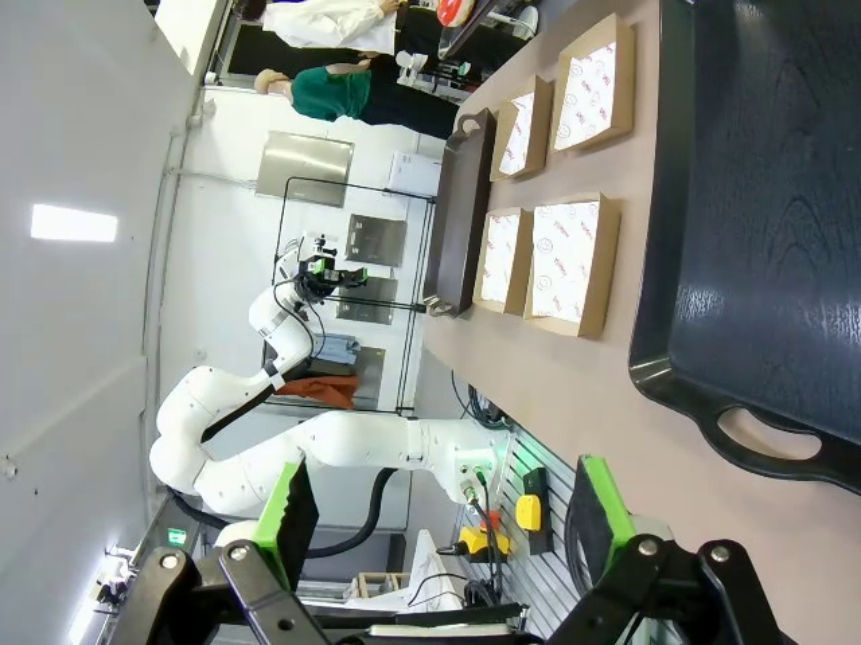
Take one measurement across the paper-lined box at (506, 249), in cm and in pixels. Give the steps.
Actual size ~ 14.5 cm
Edge pixels: (497, 310), (513, 208)
Size in the image = sqrt((513 - 497)**2 + (310 - 208)**2) = 103 px
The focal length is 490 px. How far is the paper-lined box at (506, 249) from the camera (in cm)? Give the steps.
Depth = focal length * actual size / size in the image = 490 * 14.5 / 103 = 69.0 cm
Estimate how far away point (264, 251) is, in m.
4.28
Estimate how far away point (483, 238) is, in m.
0.77
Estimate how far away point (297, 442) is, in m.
0.94
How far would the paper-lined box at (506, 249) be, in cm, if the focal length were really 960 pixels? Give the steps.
Depth = focal length * actual size / size in the image = 960 * 14.5 / 103 = 135.1 cm
